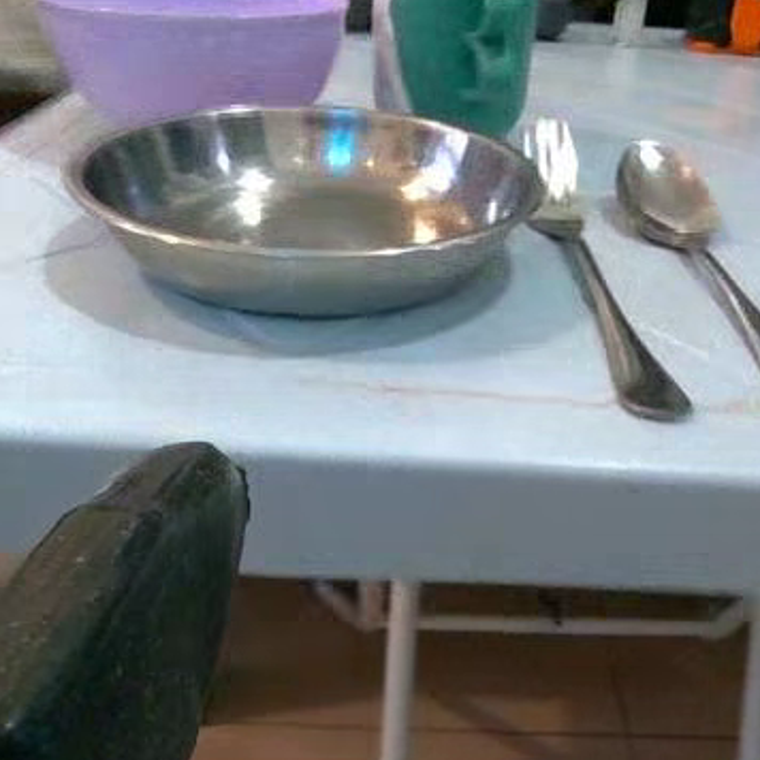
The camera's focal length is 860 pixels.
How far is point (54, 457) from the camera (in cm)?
19.9
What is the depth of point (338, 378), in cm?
23.0
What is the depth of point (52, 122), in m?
0.423
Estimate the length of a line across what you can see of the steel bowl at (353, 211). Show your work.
Actual size ≈ 13.0 cm
Edges: (90, 211), (530, 211)
Apparent size = 530 - 90 = 440 px
